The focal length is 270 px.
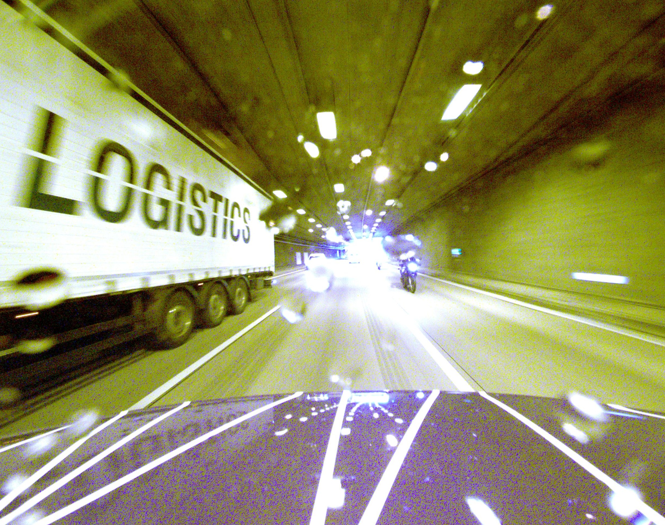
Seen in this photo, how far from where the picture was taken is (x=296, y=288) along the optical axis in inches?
537

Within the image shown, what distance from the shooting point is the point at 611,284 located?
617 cm

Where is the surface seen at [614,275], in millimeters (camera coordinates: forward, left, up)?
(6065, -6863, -322)

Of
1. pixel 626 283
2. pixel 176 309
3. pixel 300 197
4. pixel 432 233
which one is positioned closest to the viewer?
pixel 176 309

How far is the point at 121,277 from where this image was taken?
11.8ft

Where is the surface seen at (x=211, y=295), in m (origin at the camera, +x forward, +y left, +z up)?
(5.99, 2.62, -0.72)

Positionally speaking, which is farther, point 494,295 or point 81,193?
point 494,295

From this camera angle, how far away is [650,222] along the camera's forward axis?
5.19 m

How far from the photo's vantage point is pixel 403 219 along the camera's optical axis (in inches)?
1096

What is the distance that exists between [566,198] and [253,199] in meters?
9.25

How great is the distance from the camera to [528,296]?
27.6 feet

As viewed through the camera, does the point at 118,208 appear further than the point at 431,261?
No

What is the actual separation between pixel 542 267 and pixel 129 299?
10.9 meters

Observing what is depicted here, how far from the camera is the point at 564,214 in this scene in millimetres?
7386

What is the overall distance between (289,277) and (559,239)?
16.7 m

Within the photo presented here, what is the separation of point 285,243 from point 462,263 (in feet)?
88.4

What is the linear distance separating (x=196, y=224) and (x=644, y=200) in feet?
30.6

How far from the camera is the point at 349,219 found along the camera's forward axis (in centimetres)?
2568

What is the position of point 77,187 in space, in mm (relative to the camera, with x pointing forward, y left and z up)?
(3091, 2807, 826)

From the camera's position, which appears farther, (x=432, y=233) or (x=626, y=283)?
(x=432, y=233)

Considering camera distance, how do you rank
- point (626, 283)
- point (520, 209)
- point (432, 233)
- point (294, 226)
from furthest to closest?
1. point (294, 226)
2. point (432, 233)
3. point (520, 209)
4. point (626, 283)

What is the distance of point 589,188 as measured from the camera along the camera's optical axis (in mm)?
6529

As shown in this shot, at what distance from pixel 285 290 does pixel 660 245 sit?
12.2 metres
